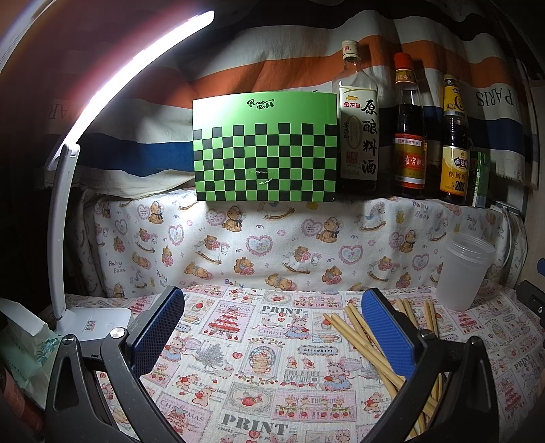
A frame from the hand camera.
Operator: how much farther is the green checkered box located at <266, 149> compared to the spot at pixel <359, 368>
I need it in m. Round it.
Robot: Roughly 0.06m
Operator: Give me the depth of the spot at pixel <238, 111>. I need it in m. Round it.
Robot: Roughly 0.22m
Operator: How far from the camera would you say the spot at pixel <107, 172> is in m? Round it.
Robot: Roughly 0.27m
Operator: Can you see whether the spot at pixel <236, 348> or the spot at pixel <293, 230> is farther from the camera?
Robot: The spot at pixel <293, 230>
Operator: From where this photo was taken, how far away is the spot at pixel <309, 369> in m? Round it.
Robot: Roughly 0.17m
